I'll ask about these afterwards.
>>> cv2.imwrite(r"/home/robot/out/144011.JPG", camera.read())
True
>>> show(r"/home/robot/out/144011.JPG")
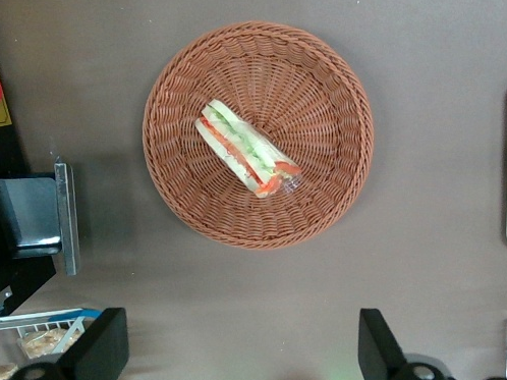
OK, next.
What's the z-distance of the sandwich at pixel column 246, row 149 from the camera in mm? 460 mm
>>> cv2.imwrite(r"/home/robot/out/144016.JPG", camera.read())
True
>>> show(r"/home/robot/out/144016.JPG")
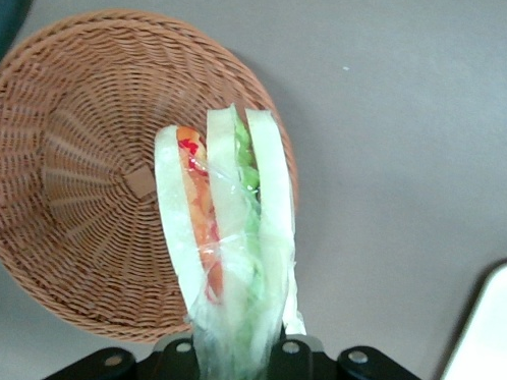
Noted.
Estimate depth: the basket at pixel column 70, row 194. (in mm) 399 mm
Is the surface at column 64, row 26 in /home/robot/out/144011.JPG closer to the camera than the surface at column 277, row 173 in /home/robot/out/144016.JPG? no
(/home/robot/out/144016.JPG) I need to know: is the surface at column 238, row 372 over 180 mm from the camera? no
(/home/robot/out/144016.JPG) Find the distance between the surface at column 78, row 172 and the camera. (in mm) 393 mm
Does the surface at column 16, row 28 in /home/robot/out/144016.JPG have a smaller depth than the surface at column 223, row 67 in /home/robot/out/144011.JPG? yes
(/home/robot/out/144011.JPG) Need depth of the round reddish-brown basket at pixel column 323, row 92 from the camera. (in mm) 517 mm
